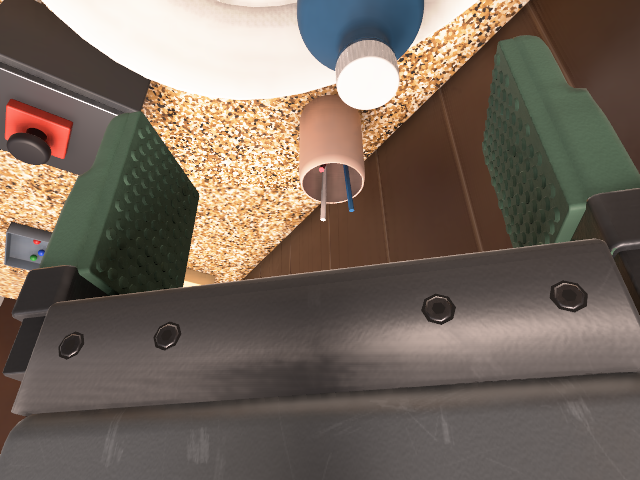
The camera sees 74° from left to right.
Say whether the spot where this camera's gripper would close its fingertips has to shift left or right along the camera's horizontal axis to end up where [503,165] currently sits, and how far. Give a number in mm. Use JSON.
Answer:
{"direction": "right", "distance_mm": 47}

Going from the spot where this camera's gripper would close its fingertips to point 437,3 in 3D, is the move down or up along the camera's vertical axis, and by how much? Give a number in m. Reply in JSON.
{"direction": "up", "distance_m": 0.162}

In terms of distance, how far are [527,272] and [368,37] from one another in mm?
212

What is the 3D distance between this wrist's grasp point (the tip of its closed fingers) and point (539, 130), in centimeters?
6.1

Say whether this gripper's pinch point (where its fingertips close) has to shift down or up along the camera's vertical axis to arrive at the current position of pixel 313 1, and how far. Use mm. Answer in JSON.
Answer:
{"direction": "up", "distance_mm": 114}

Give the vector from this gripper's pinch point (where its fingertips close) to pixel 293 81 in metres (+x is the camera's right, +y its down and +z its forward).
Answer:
(-0.026, -0.117, 0.276)

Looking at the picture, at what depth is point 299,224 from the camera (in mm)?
744

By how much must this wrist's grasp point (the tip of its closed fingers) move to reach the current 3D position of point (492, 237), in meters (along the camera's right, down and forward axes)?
(0.153, 0.030, 0.254)

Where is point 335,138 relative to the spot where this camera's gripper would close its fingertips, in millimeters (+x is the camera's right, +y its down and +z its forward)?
(17, -81, 349)

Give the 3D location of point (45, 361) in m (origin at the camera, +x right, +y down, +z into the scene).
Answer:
(-0.046, 0.020, 0.072)

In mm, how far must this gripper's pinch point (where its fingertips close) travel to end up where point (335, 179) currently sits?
417

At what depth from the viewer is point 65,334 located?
74 mm

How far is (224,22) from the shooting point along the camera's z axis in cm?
41.4

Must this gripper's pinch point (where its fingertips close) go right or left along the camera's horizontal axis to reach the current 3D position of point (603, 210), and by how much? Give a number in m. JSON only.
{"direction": "right", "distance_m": 0.047}

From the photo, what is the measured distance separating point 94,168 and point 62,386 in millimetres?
60

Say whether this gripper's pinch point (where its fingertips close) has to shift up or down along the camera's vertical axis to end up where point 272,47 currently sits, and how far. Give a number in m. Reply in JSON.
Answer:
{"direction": "up", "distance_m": 0.152}

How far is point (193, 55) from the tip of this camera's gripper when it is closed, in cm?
32.9

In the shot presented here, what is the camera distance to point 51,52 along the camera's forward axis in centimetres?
40.3

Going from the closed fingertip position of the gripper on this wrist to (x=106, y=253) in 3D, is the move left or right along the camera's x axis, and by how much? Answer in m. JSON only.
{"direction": "left", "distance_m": 0.049}

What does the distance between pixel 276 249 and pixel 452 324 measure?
0.745 meters
